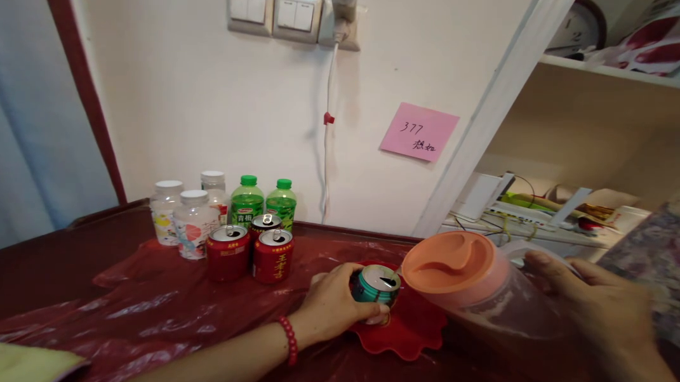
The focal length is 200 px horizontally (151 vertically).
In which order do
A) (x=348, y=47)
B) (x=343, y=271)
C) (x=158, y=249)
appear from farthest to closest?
(x=158, y=249) > (x=348, y=47) > (x=343, y=271)

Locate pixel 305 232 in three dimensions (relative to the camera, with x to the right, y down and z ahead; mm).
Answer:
(-94, 146, 546)

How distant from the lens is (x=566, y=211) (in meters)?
0.595

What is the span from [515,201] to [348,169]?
738 millimetres

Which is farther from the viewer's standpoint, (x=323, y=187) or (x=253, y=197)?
(x=323, y=187)

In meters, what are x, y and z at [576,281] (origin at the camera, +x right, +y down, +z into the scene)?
(0.219, 0.110, 0.186)

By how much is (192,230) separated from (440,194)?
0.559 m

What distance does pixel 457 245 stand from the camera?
25.6cm

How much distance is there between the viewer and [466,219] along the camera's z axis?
598 millimetres

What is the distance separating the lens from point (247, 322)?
297 millimetres

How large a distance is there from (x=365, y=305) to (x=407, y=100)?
0.497 meters

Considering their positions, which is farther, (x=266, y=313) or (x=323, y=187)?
(x=323, y=187)

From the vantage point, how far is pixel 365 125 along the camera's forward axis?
454mm

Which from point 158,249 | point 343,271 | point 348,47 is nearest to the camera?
point 343,271

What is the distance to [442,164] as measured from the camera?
48.6 centimetres

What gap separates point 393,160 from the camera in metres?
0.488

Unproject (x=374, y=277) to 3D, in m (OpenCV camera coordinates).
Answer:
(0.052, 0.172, 0.306)

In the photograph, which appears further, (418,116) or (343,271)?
(418,116)

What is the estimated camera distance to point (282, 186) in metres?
0.426

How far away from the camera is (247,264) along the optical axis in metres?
0.366

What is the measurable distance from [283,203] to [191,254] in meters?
0.212

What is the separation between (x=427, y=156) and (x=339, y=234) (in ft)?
1.152

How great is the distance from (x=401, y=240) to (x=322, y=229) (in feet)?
0.758
